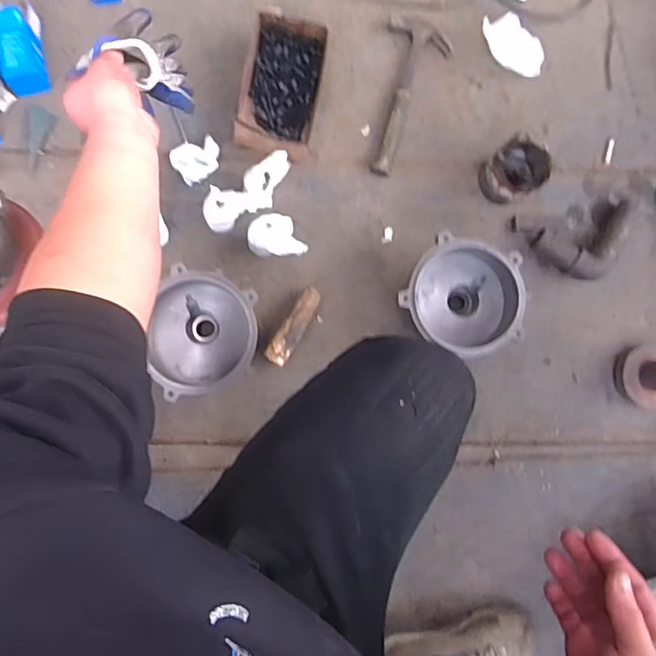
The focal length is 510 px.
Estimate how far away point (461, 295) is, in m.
0.837
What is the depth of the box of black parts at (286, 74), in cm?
93.5
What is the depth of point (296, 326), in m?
0.889
